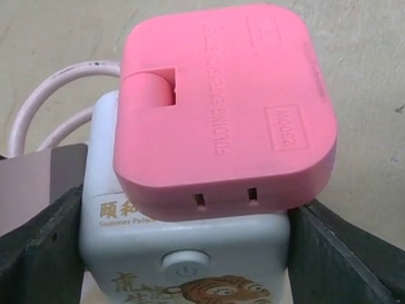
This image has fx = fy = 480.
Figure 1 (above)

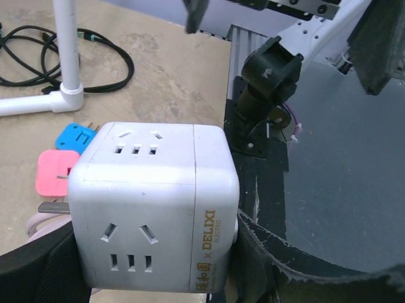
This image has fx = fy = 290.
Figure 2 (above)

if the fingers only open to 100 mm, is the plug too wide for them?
no
